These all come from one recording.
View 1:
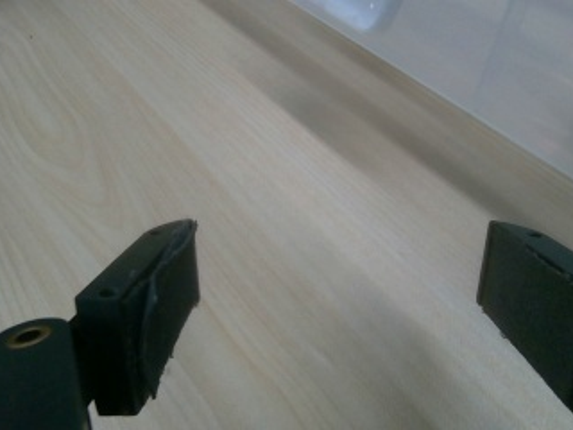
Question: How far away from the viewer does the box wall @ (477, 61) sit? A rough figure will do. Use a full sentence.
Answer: The depth of the box wall @ (477, 61) is 19 centimeters.

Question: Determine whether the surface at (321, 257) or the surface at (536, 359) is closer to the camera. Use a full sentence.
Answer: Between the surface at (321, 257) and the surface at (536, 359), the one closer to the camera is the surface at (536, 359).

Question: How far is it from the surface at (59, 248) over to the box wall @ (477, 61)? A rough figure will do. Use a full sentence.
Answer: The box wall @ (477, 61) lies at a distance from the surface at (59, 248) of about 21 centimeters.

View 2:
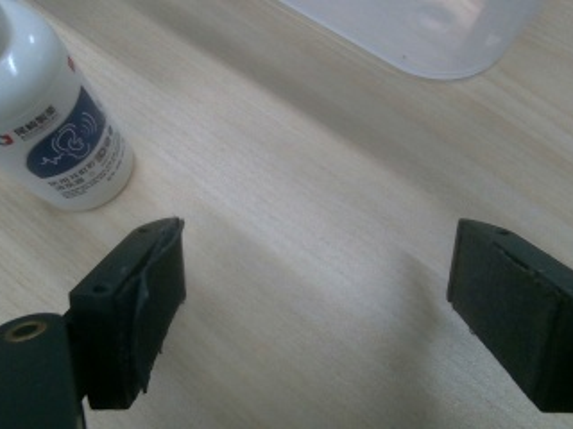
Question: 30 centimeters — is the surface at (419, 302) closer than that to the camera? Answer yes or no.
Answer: Yes.

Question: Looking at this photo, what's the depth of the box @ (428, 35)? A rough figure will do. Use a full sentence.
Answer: The box @ (428, 35) is at a depth of 15 centimeters.

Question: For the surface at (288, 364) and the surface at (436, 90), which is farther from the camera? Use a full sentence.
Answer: Of the surface at (288, 364) and the surface at (436, 90), the more remote from the camera is the surface at (436, 90).

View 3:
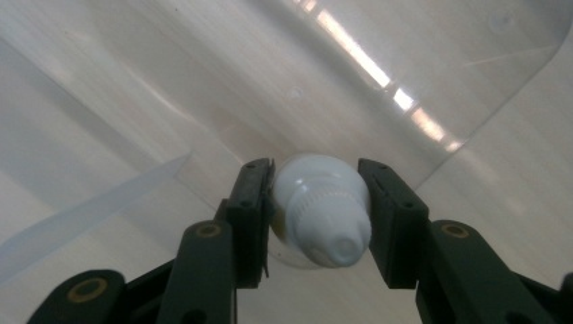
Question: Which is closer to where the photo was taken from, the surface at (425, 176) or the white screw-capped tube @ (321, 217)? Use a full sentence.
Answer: Weighing the surface at (425, 176) against the white screw-capped tube @ (321, 217) for camera distance, the nearer is the white screw-capped tube @ (321, 217).

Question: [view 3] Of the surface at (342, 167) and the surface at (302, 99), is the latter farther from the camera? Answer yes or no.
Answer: Yes.

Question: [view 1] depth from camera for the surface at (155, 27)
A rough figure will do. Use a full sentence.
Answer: Measured from the camera, the surface at (155, 27) is 24 centimeters away.

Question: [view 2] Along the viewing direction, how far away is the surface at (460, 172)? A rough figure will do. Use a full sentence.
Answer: In camera coordinates, the surface at (460, 172) has a depth of 13 centimeters.

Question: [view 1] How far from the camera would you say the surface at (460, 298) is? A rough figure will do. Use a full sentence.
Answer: Seen from the camera, the surface at (460, 298) lies at a depth of 14 centimeters.

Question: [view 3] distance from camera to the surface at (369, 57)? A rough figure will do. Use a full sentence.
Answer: The surface at (369, 57) sits 13 centimeters from the camera.

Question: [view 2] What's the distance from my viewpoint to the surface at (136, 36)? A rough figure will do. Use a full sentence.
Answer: The camera is separated from the surface at (136, 36) by 14 centimeters.

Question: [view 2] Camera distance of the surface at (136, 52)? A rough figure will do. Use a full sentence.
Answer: The camera sees the surface at (136, 52) at a depth of 14 centimeters.

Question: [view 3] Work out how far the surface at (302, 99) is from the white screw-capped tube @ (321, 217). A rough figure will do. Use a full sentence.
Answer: The distance of the surface at (302, 99) from the white screw-capped tube @ (321, 217) is about 8 centimeters.

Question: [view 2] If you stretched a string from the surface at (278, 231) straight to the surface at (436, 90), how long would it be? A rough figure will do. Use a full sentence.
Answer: The straight-line distance between the surface at (278, 231) and the surface at (436, 90) is 8 centimeters.

